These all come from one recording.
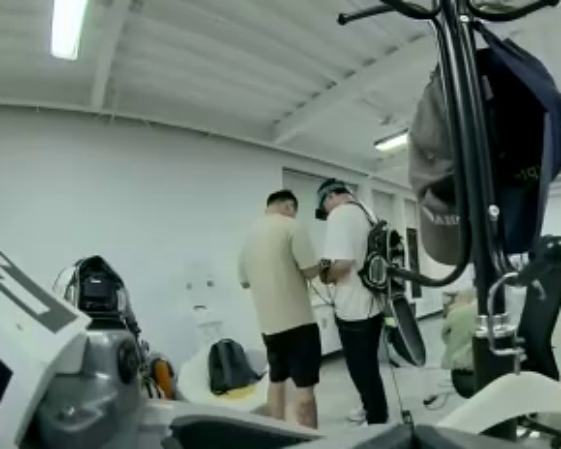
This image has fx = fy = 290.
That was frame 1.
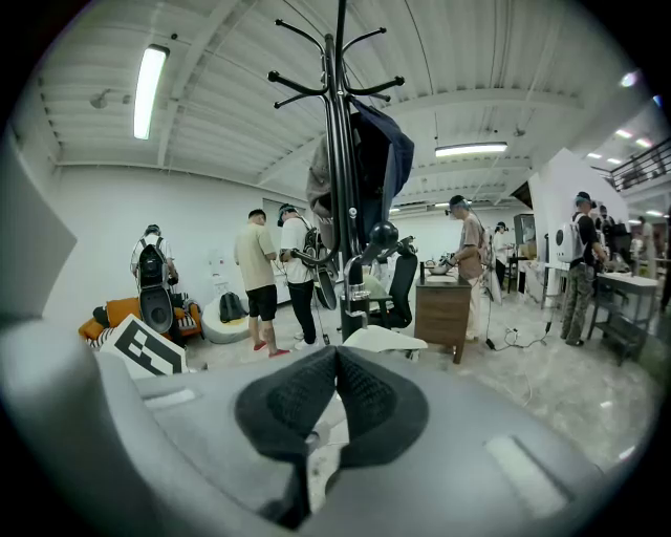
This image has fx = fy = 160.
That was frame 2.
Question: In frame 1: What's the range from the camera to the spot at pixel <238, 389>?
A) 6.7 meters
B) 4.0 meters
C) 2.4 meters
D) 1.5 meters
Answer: C

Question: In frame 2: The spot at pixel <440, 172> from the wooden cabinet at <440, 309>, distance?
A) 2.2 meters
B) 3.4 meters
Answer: B

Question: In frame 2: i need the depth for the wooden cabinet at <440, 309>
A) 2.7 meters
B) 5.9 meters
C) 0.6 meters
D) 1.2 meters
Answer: D

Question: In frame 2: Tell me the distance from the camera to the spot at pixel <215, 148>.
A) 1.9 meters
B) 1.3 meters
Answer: A

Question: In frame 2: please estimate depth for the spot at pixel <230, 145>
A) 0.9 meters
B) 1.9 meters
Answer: B

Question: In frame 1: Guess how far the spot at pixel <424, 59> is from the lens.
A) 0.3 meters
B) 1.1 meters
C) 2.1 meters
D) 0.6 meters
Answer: C

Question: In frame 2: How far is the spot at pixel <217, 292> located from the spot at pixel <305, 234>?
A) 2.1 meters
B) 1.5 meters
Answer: A

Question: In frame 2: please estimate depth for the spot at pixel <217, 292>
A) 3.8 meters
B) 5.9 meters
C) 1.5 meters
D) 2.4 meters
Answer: D

